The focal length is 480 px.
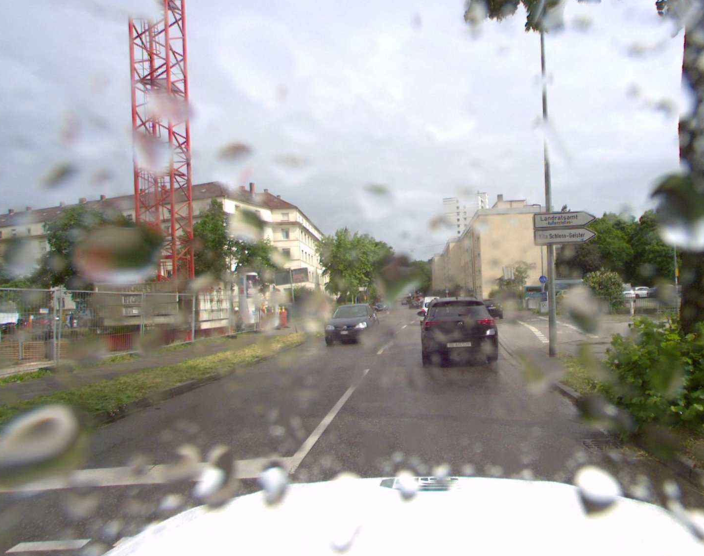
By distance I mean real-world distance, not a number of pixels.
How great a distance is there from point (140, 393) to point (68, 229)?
36.2 m

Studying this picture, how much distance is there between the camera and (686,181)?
4.72 m

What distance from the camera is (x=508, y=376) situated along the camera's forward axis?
9.73 m

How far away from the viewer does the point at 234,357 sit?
44.7 ft

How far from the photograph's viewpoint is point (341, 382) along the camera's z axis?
8.90 m

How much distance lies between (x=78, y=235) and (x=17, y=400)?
3655 cm

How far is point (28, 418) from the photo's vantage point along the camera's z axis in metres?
6.89

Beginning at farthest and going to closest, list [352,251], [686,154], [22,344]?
[352,251] > [22,344] > [686,154]

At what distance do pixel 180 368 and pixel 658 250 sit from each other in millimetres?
74968

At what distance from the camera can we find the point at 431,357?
407 inches

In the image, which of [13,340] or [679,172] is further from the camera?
[13,340]

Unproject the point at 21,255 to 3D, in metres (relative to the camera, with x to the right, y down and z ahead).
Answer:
(-51.54, -3.34, 83.80)

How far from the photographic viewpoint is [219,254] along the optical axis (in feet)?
116

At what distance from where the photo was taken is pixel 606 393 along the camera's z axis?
493 cm

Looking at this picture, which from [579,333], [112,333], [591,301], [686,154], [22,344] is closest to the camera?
[686,154]

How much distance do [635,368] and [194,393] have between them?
7708 mm

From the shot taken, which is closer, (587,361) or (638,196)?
(587,361)

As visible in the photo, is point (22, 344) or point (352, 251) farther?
point (352, 251)

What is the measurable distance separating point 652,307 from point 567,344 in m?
21.3

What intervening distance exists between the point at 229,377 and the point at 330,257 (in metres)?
50.0

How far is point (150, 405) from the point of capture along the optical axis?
8500 millimetres

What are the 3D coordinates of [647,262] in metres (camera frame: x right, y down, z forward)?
(47.75, -2.46, 71.74)

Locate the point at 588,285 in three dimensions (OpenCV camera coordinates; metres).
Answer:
(15.84, 0.50, 30.10)
